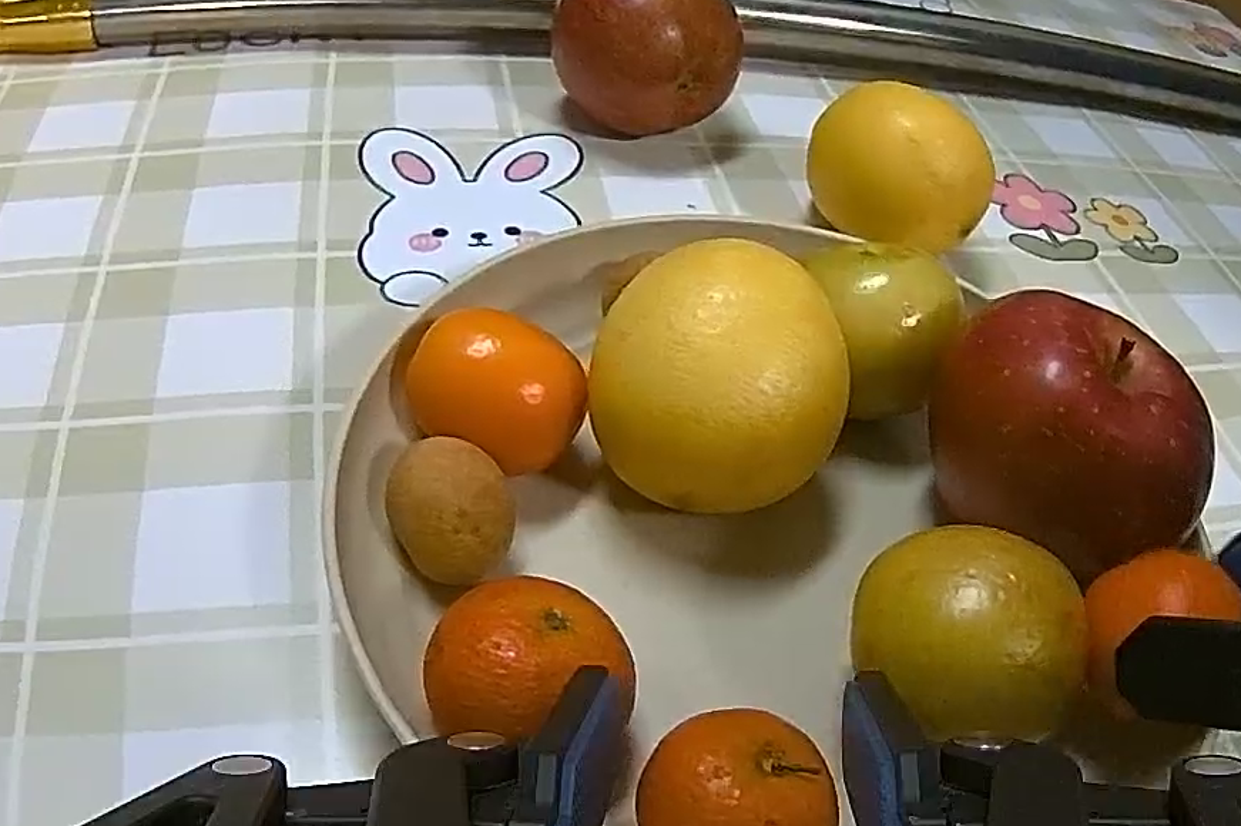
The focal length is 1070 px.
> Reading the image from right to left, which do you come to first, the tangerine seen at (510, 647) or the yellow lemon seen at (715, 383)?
The yellow lemon
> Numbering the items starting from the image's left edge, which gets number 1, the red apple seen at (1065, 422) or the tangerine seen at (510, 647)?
The tangerine
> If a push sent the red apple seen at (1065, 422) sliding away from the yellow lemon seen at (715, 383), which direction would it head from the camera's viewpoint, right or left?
Right
